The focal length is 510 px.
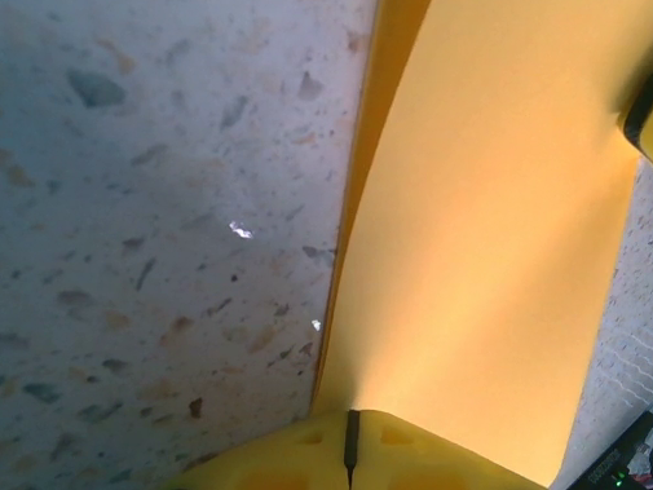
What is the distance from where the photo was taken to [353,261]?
7.2cm

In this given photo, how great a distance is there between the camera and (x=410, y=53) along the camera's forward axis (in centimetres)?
6.0

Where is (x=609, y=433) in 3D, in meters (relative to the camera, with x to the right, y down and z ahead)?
(0.202, 0.135, 0.348)

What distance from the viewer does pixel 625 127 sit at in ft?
0.348

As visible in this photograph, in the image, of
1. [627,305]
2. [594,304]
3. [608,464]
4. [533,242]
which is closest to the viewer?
[533,242]

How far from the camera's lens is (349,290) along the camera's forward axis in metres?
0.074

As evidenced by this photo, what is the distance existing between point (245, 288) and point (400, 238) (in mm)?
27

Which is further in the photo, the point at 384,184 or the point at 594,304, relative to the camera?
the point at 594,304

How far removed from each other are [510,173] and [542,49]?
0.84 inches

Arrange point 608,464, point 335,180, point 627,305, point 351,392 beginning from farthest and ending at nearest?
point 608,464 > point 627,305 > point 351,392 > point 335,180

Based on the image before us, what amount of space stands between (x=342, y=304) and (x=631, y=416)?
406 millimetres

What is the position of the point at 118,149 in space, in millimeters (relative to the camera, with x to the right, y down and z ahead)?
(-18, -8, 45)

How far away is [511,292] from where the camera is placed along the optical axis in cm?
11.5

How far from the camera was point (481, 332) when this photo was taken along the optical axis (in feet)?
0.374

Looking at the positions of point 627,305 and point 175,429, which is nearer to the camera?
point 175,429

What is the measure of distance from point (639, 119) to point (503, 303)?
4.8 centimetres

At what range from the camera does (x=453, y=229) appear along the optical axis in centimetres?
8.6

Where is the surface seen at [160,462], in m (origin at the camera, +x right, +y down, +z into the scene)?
(-0.022, 0.029, 0.067)

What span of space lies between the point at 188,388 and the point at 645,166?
0.424 feet

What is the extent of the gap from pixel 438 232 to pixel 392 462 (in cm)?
3.7

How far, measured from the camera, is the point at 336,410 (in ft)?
0.289

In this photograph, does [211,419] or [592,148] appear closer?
[211,419]

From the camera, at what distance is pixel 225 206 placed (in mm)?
54
